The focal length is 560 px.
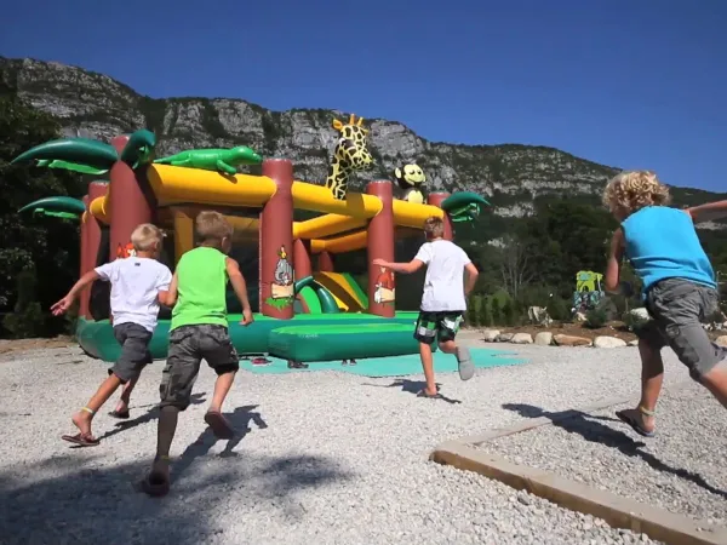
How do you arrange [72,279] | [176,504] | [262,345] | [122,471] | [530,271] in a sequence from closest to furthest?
[176,504], [122,471], [262,345], [72,279], [530,271]

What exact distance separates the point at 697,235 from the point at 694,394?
2.19m

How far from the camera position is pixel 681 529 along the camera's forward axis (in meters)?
1.69

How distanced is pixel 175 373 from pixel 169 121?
63.7m

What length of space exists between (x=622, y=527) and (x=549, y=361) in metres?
5.17

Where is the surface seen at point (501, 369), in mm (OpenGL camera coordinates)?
(1439, -1020, -5871)

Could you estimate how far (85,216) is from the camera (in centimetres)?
930

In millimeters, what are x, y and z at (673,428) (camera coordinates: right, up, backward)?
(1705, -858, -3092)

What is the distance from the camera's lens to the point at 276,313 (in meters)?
7.83

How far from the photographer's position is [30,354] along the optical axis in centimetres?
930

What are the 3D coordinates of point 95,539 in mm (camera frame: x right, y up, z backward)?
(-877, -873, -1834)

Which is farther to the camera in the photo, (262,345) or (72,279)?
(72,279)

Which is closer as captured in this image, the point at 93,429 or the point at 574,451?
the point at 574,451

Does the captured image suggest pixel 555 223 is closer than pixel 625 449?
No

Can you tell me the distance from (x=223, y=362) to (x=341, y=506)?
0.97 metres

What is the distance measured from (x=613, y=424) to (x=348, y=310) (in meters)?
8.85

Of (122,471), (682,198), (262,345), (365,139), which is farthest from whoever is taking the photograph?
(682,198)

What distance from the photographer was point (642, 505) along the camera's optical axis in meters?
1.88

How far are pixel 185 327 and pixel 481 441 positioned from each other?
1506 millimetres

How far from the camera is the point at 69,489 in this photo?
2.31 meters

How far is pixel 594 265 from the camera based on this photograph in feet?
129

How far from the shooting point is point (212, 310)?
104 inches

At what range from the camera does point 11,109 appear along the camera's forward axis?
48.7 feet
